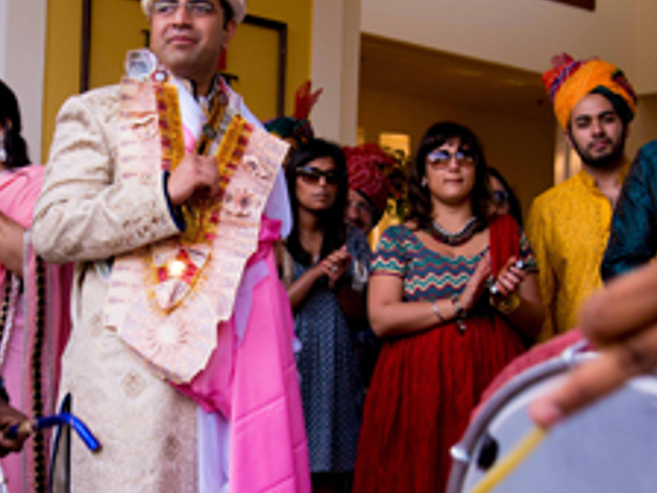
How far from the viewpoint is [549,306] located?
4561 mm

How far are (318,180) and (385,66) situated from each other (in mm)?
8605

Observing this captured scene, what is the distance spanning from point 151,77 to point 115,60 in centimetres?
205

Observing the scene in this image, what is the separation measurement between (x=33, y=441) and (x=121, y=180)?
78cm

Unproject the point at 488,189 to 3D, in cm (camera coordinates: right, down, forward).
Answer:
(52, -19, 452)

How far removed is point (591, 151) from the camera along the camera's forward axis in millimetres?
4688

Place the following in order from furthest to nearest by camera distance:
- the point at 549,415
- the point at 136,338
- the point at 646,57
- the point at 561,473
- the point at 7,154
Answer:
the point at 646,57
the point at 7,154
the point at 136,338
the point at 561,473
the point at 549,415

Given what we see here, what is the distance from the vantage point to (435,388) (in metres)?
4.21

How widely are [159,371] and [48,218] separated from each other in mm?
453

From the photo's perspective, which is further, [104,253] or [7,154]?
[7,154]

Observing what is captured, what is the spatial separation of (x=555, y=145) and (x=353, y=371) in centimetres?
1143

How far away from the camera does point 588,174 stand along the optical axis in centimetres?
472

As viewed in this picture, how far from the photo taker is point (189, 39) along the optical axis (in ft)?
10.7

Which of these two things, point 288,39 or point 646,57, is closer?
point 288,39

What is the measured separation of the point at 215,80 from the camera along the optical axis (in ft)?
11.0

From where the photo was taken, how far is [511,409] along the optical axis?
4.31ft

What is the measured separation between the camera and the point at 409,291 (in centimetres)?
441

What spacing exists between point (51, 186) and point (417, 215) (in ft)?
5.70

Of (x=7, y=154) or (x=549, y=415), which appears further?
(x=7, y=154)

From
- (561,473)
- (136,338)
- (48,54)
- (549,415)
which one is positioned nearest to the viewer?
(549,415)

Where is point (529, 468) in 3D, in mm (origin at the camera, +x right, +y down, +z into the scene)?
(194, 217, 1319)

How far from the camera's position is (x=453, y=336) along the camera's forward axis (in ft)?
14.0

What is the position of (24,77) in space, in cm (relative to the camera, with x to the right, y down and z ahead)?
(-114, -63, 490)
